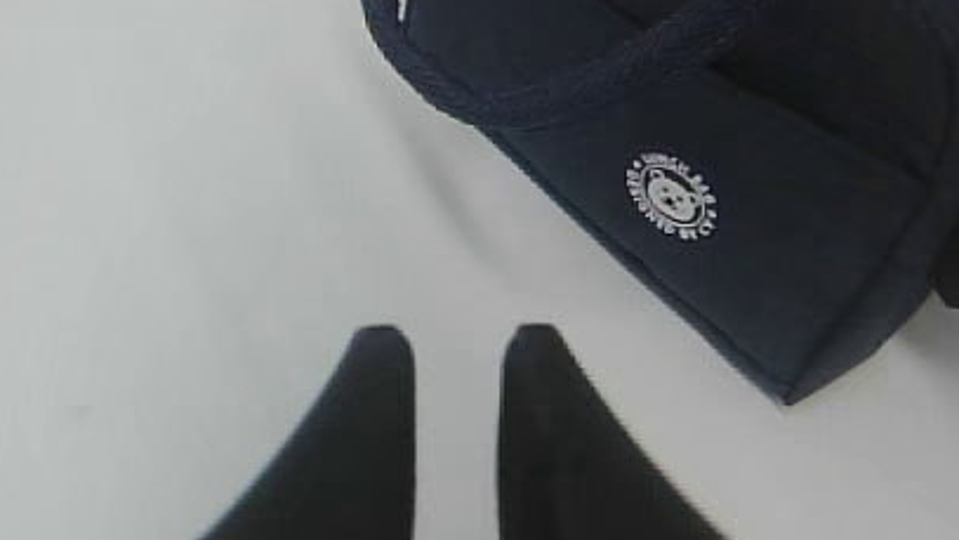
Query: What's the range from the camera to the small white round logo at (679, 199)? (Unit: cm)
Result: 38 cm.
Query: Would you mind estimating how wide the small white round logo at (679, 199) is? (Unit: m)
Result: 0.03 m.
